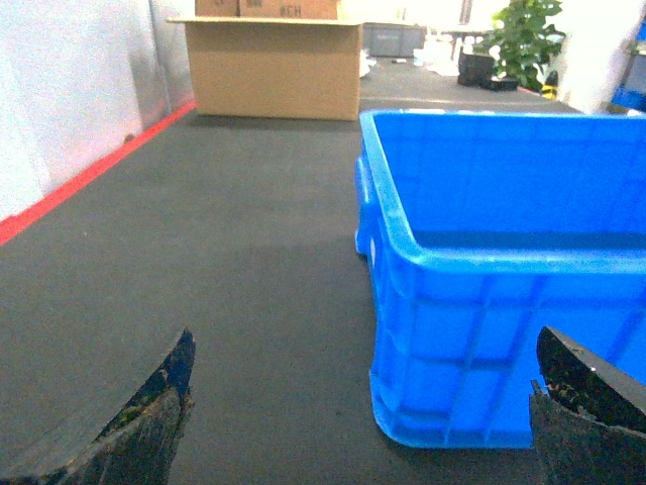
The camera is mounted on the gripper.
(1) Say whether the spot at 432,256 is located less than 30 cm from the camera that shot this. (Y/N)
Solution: Y
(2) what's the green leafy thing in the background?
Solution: a potted plant
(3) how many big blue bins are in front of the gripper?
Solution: just one
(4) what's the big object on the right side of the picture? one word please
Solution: bin
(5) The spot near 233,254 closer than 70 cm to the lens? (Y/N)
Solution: Y
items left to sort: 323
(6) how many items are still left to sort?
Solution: there are 323 items left to sort.
